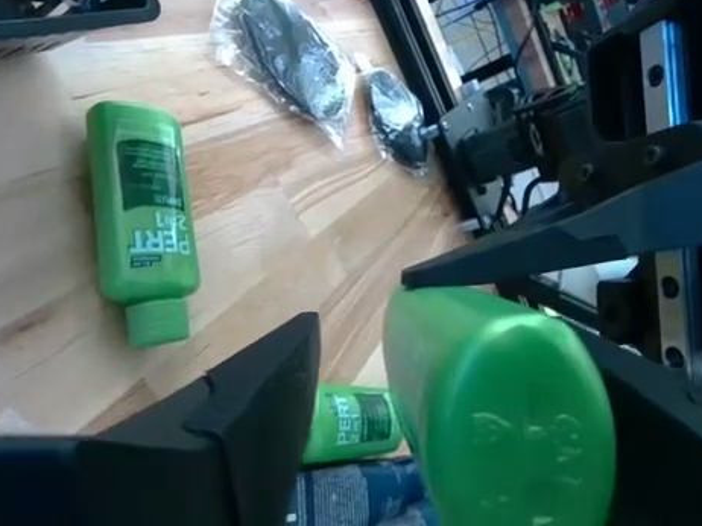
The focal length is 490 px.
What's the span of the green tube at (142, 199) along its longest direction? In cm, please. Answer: 10.0 centimeters
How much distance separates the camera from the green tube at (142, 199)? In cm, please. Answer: 19.5 centimeters
